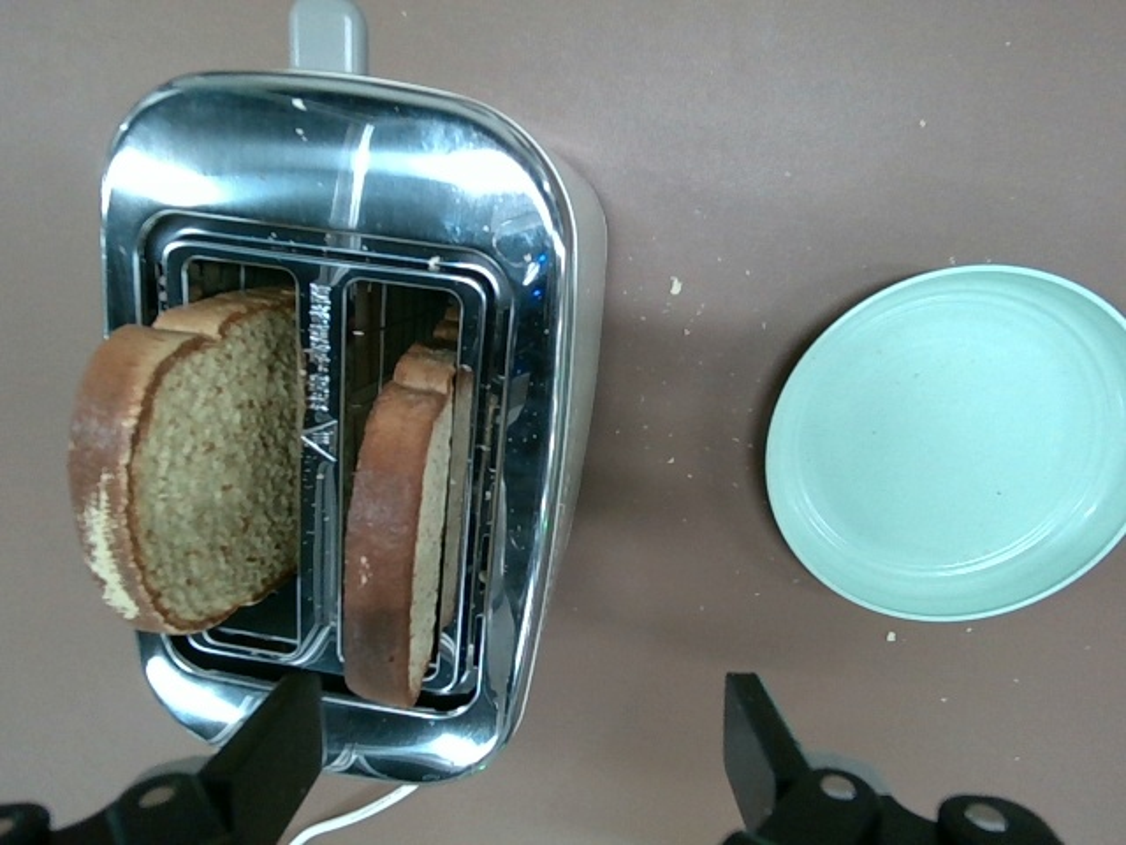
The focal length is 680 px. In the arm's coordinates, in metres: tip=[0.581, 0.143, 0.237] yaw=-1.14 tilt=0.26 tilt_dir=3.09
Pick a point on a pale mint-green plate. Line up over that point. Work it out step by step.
Pale mint-green plate: at (947, 439)
Going straight down, the gripper lands at: (601, 405)
Offset right in the picture ≈ 0.192 m
Offset up in the picture ≈ -0.016 m
Picture right, in the arm's axes = (cos(yaw), sin(yaw)) = (cos(-1.14), sin(-1.14)) = (0.418, -0.909)
Picture up, in the arm's axes = (-sin(yaw), cos(yaw)) = (0.909, 0.418)
Move = offset right × picture right + offset up × picture up = 0.192 × (0.418, -0.909) + (-0.016) × (0.909, 0.418) = (0.066, -0.181) m
New position = tip + move = (0.581, 0.143) + (0.066, -0.181) = (0.647, -0.038) m
Length of the move = √(0.066² + (-0.181)²) = 0.193 m
Lined up to begin with (within 0.02 m)? 0.193 ≥ 0.02, so no
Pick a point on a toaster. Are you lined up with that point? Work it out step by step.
Toaster: at (400, 203)
Going straight down, the gripper lands at: (601, 405)
Offset right in the picture ≈ -0.044 m
Offset up in the picture ≈ 0.112 m
Picture right, in the arm's axes = (cos(yaw), sin(yaw)) = (cos(-1.14), sin(-1.14)) = (0.418, -0.909)
Picture up, in the arm's axes = (-sin(yaw), cos(yaw)) = (0.909, 0.418)
Move = offset right × picture right + offset up × picture up = -0.044 × (0.418, -0.909) + 0.112 × (0.909, 0.418) = (0.083, 0.087) m
New position = tip + move = (0.581, 0.143) + (0.083, 0.087) = (0.664, 0.230) m
Length of the move = √(0.083² + 0.087²) = 0.120 m
Lined up (within 0.02 m)? 0.120 ≥ 0.02, so no
